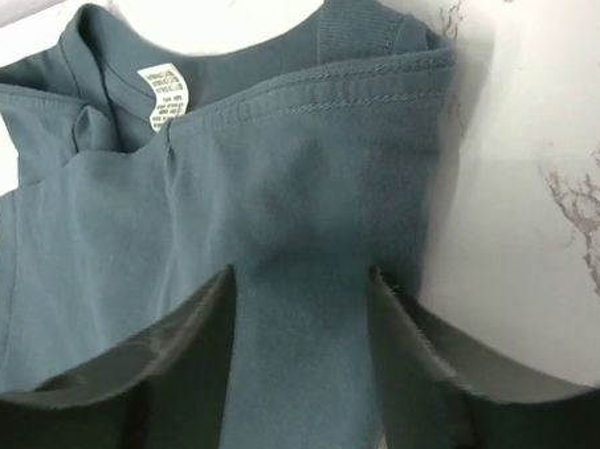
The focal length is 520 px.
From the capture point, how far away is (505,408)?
50 mm

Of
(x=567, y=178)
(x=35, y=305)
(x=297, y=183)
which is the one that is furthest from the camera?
(x=35, y=305)

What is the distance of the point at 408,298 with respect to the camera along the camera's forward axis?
0.119 m

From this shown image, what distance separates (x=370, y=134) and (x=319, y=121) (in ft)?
0.048

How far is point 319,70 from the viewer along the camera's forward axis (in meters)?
0.139

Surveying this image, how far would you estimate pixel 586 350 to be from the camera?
120 mm

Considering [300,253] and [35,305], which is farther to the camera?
[35,305]

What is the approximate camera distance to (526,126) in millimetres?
129

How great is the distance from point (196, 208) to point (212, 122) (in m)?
0.030

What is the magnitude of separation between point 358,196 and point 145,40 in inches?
5.88

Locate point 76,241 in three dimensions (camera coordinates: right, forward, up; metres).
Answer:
(-0.102, 0.238, -0.008)

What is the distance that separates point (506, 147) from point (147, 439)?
107 mm

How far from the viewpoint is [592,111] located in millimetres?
119

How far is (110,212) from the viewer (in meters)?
0.217

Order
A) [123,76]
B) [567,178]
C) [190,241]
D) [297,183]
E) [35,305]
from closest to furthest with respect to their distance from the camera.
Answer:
[567,178] → [297,183] → [190,241] → [123,76] → [35,305]

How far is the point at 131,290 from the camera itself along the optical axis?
0.694 feet

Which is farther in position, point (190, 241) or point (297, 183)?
point (190, 241)

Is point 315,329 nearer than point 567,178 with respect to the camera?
No

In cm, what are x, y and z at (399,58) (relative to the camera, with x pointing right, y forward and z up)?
(2.5, 13.0, 4.2)

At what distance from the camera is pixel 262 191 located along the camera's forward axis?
153 mm

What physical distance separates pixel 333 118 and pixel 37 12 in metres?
0.256

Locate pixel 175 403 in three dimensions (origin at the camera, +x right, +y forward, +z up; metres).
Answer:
(-0.020, 0.084, -0.029)

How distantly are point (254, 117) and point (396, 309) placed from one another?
7.7 centimetres
